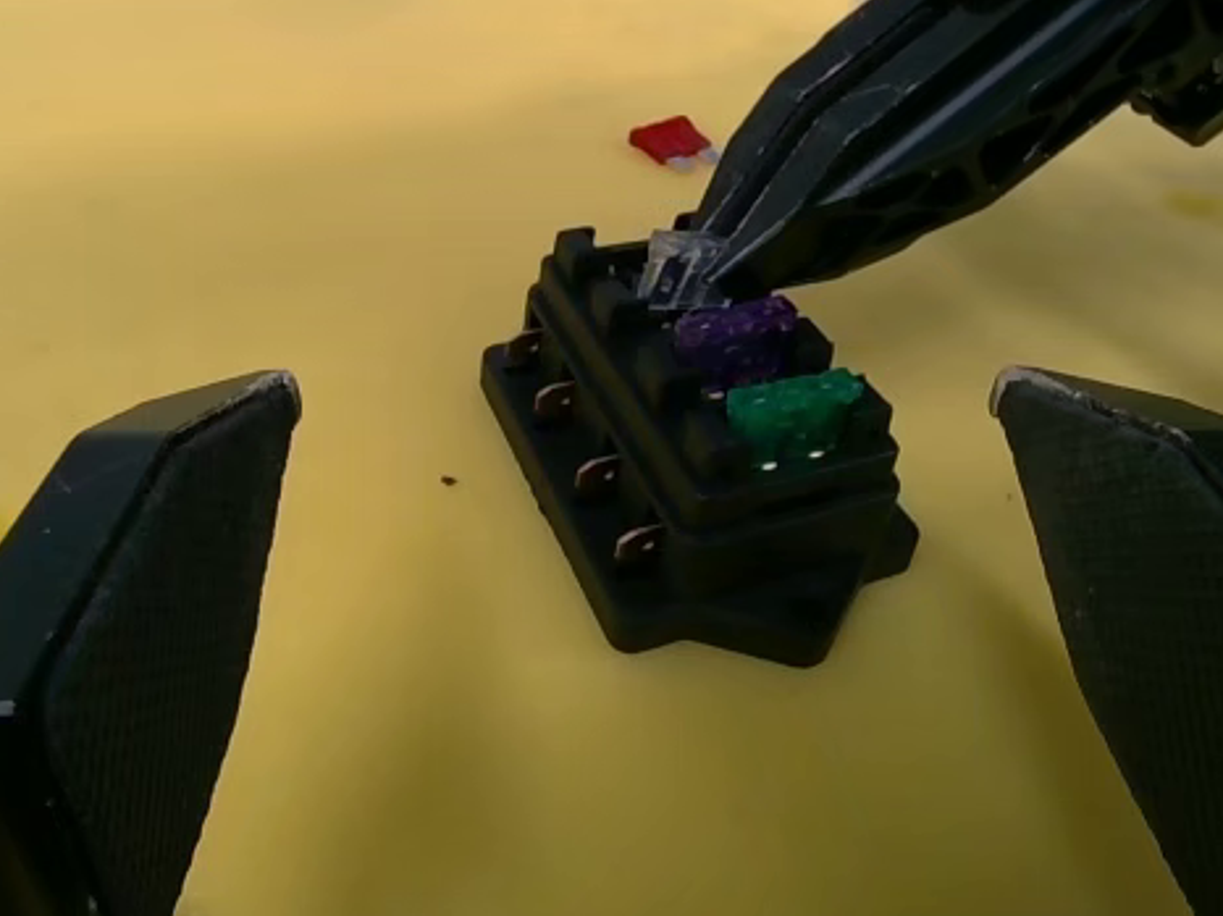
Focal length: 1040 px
Prompt: Give the 3D distance separating the black fuse box at (691, 541) and the red fuse at (673, 143). Give it in metres.
Response: Roughly 0.146 meters.

Prompt: I want the one farther from the camera, the red fuse at (673, 143) or the black fuse box.
Response: That would be the red fuse.

Prompt: Give me the width of the green fuse at (791, 418), please. Give it in metres.
Response: 0.011 meters

